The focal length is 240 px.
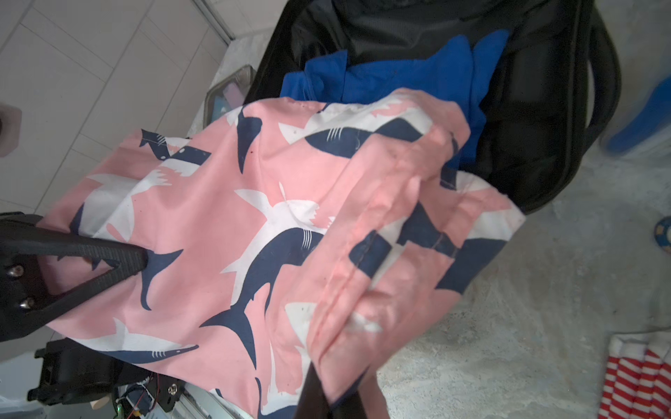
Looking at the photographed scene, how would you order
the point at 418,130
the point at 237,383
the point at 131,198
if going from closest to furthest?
the point at 418,130, the point at 131,198, the point at 237,383

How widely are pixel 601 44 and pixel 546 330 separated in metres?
0.265

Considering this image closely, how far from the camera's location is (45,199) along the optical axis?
1.718 feet

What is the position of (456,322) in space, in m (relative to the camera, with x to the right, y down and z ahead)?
(0.153, 0.106, 0.270)

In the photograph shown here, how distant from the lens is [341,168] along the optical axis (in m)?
0.114

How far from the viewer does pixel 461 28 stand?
0.342 metres

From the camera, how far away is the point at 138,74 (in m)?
0.610

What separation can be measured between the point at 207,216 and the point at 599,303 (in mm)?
365

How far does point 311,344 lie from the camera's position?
86mm

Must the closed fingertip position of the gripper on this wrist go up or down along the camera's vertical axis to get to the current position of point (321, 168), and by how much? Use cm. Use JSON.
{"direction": "up", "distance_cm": 7.7}

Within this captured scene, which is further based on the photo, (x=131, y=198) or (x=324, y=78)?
(x=324, y=78)

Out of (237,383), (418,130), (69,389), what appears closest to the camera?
(418,130)

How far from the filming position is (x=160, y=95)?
0.656 m

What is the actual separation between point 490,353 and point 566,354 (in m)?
0.063

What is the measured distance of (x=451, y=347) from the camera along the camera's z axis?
0.871 ft

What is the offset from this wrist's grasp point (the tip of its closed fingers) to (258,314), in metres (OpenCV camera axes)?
(-0.046, 0.011, 0.077)

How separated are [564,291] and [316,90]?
37.3 centimetres

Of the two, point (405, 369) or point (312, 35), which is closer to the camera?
point (405, 369)

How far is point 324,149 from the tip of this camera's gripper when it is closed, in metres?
0.090

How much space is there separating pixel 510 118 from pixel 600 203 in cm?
12.5

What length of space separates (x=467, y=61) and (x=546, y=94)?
8.5 cm

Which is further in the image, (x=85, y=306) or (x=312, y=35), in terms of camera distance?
(x=312, y=35)

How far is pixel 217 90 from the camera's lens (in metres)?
0.592

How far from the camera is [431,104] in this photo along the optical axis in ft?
0.322

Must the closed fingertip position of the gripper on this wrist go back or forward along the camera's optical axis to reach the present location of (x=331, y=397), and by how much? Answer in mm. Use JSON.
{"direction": "back", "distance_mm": 29}

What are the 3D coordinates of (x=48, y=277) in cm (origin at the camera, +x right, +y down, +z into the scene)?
(-18.1, 3.2, 15.4)

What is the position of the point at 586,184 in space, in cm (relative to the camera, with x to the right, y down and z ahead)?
(28.6, -4.1, 25.5)
